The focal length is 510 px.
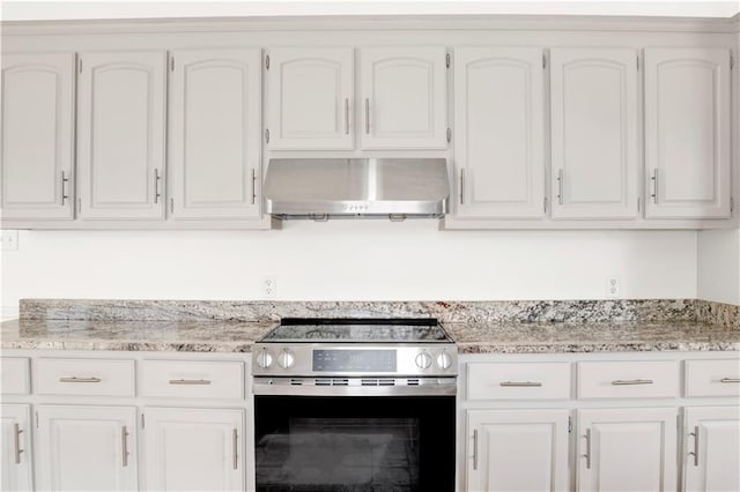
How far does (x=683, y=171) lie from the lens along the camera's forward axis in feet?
7.70

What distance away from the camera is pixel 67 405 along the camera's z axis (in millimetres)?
2092

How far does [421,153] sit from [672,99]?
1.18m

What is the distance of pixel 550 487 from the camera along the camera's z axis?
2.06 metres

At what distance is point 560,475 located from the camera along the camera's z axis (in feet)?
6.71

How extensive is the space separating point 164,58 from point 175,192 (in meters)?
0.63

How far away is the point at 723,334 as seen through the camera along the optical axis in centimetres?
223

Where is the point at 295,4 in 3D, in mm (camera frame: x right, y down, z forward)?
(-397, -1289, 2699)

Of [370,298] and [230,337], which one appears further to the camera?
[370,298]

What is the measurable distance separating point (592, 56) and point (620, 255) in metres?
1.02

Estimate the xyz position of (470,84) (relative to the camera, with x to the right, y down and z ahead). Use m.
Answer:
(0.46, -0.74, 2.34)

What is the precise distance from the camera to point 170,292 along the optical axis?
268cm

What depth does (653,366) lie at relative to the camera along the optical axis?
2.05m

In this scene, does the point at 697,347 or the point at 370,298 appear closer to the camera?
the point at 697,347

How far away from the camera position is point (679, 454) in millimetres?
2068

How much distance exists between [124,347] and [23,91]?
134cm

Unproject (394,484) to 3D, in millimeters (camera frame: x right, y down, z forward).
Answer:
(101, 966, 2053)

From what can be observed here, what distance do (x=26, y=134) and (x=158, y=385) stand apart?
54.0 inches

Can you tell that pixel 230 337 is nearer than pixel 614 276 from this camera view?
Yes

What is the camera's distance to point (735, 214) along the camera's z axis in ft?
7.72

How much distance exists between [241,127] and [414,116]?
2.64 ft
